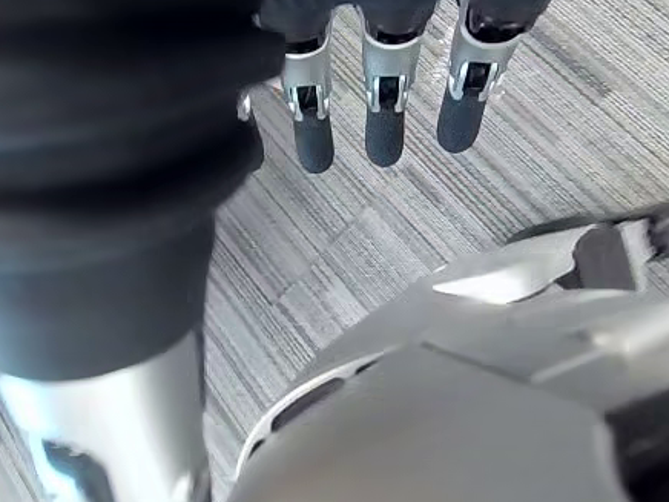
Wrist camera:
Input: How far is point (284,243) from me, looking through this camera? Use millimeters.
Output: 687 mm
Input: Work out how far point (102,410) is from the camera's viewpoint. Use millimeters.
Output: 63 mm
Input: Guess how far point (306,102) is from the lens. Use millimeters.
Output: 167 mm
Input: Estimate the distance between the camera and point (235,352). Use millimeters.
Output: 735 mm
Input: Please tell me the depth of point (568,45) as seen from the camera. Use millimeters.
Output: 520 mm
Input: Let me know the depth of point (507,381). Use millimeters.
Output: 117 mm
